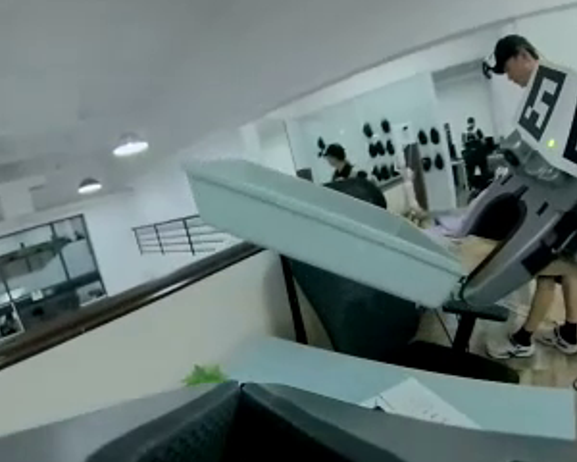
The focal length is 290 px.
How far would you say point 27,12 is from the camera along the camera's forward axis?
1.77 metres

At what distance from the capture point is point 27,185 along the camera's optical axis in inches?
180.66

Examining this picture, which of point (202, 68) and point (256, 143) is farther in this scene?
point (256, 143)

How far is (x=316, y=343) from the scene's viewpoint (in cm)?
117.8

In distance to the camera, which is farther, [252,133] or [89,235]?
[89,235]

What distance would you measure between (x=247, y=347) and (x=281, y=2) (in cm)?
377.5

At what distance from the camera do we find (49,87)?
9.933 feet

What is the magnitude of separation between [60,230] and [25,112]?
10.591 feet

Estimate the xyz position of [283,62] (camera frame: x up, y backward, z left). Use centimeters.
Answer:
(207.7, -333.5, 0.6)

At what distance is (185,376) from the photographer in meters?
0.71

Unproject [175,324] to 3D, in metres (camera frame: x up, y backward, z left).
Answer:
(-0.250, -0.706, 0.293)

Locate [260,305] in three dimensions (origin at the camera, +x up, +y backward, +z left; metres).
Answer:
(-0.253, -0.969, 0.091)

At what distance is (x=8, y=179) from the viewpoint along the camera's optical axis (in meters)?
4.47

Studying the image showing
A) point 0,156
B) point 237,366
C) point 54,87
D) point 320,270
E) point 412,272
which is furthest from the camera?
point 0,156

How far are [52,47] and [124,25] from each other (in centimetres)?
90.9

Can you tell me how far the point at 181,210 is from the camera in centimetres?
600.5

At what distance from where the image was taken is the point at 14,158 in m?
4.17

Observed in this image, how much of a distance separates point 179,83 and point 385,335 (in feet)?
16.01

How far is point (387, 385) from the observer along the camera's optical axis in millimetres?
588

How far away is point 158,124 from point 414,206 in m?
4.92

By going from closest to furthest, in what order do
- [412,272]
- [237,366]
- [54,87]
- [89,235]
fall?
[412,272] → [237,366] → [54,87] → [89,235]

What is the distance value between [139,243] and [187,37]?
17.223ft

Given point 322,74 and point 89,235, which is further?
point 89,235
